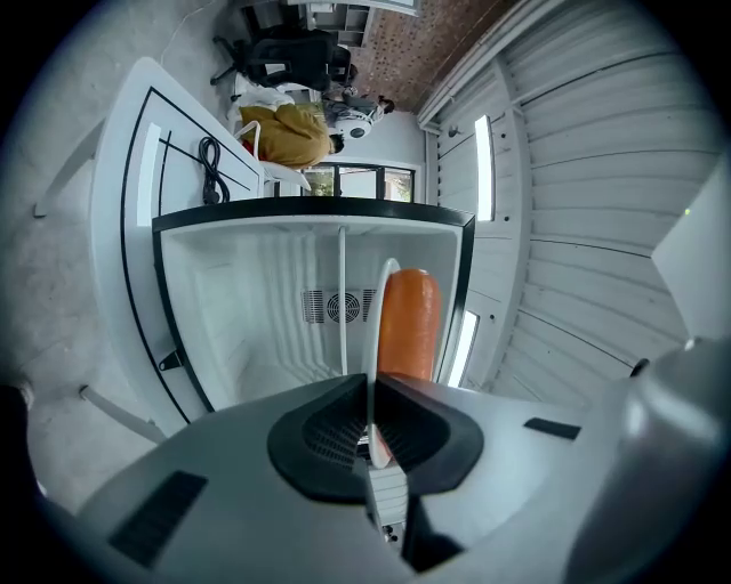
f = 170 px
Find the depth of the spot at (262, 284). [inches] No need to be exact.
15 inches
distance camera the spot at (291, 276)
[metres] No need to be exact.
0.38 metres
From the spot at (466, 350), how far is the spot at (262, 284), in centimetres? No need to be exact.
211 centimetres
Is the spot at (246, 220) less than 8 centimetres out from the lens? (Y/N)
N
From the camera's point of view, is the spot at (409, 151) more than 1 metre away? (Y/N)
Y
